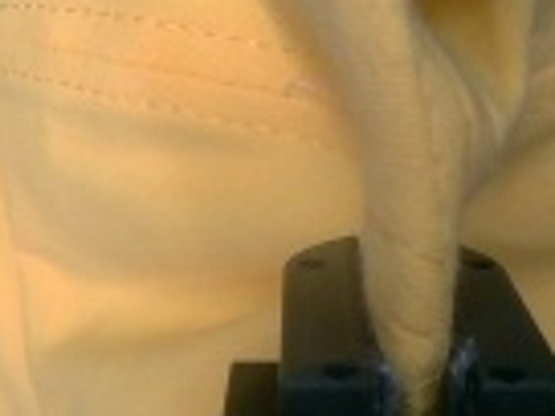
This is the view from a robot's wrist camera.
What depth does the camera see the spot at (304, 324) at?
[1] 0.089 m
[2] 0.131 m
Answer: 1
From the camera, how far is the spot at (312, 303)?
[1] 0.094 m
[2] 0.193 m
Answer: 1
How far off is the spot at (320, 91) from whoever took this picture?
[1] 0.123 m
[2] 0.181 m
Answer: 1
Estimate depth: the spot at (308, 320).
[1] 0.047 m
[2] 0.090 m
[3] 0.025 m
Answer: 2
